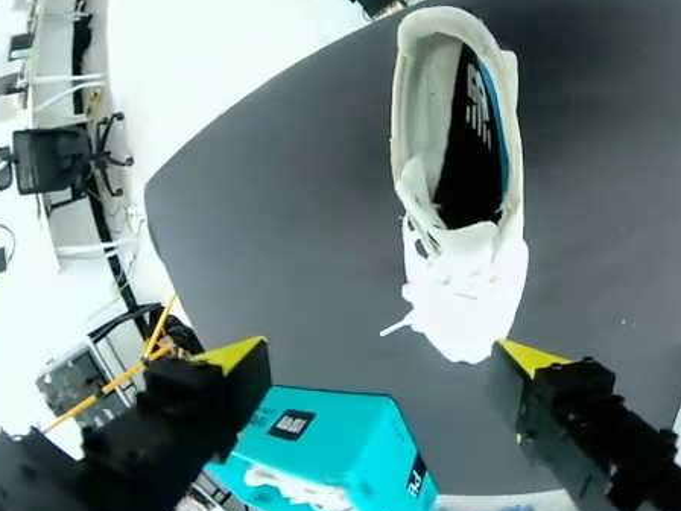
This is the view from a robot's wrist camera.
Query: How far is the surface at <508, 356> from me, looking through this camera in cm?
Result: 8.9
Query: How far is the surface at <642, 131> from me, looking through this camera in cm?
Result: 16.3
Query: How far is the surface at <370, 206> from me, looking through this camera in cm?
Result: 31.3
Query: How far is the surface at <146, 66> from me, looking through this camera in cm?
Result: 157.0
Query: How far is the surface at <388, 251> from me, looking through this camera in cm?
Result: 32.2
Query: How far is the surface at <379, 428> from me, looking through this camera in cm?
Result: 34.8
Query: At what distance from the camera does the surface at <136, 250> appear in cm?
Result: 229.2
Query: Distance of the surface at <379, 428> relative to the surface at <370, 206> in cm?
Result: 26.3
